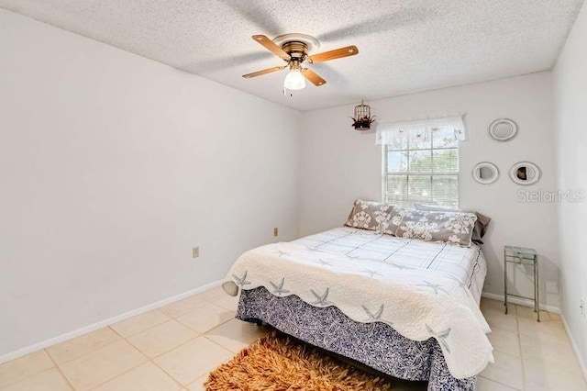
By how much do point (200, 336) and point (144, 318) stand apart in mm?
635

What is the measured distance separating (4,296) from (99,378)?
34.0 inches

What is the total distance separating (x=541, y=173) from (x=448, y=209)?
0.89 meters

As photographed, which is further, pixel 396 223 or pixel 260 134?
pixel 260 134

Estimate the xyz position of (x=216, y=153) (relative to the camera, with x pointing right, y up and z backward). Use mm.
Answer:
(-869, 474, -3273)

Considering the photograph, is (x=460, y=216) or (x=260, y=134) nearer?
(x=460, y=216)

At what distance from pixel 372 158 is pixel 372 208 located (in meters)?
0.73

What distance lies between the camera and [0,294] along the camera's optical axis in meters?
1.89

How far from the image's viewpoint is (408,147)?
11.8 feet

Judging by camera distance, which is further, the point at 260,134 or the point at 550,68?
the point at 260,134

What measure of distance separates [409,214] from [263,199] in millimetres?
1841

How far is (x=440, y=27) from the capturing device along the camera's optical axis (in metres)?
1.99

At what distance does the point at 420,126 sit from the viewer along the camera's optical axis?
340cm

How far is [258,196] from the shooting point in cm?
382

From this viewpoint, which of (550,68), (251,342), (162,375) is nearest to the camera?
(162,375)

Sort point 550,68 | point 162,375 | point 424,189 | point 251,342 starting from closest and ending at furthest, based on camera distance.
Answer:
point 162,375 → point 251,342 → point 550,68 → point 424,189

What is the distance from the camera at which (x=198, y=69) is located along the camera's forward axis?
9.33 ft

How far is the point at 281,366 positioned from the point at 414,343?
848 millimetres

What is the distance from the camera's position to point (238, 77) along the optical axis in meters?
3.07

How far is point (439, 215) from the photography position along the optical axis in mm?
3055

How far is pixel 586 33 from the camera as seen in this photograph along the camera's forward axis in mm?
1680

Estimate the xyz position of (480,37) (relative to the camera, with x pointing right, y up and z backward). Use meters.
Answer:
(1.37, 1.16, -2.12)

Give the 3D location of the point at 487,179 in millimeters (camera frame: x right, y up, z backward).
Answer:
(2054, 170, -3053)
